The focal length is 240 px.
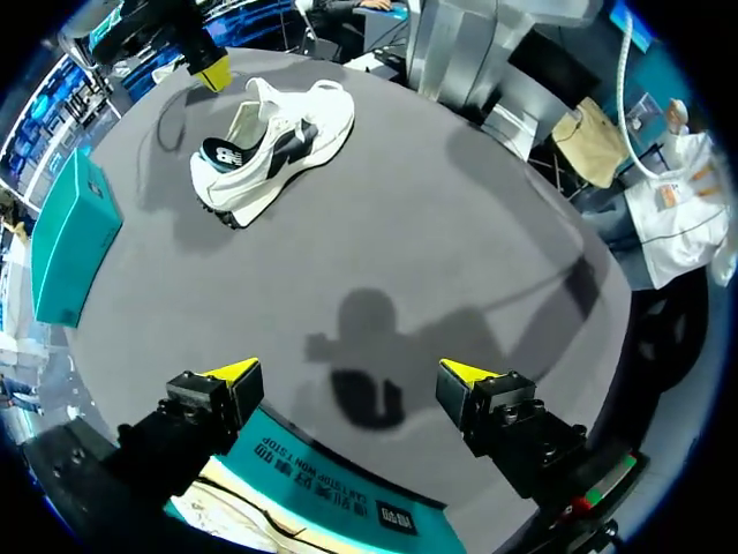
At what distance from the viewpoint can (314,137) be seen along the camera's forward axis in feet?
0.979

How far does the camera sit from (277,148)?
259 mm

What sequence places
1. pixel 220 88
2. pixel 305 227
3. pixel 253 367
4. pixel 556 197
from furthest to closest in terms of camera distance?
pixel 556 197 > pixel 305 227 > pixel 220 88 > pixel 253 367

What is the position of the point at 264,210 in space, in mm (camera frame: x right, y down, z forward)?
(-141, -95, 327)

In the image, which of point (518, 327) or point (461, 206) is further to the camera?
point (461, 206)

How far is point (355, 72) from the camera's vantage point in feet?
1.377

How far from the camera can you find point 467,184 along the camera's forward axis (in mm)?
351

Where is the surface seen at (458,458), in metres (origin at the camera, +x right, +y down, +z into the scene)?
(0.137, 0.258, 0.254)

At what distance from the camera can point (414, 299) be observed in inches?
12.02

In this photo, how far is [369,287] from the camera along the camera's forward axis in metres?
0.307

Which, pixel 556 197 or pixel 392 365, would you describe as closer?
pixel 392 365

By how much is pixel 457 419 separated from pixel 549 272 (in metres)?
0.372

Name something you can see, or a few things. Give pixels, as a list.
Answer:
- box wall (336,498)

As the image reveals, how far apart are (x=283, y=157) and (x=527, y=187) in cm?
42.3

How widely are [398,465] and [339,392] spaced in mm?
135

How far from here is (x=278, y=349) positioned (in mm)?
284

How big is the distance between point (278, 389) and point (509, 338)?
32.2 centimetres

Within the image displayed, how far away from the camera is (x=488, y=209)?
342mm
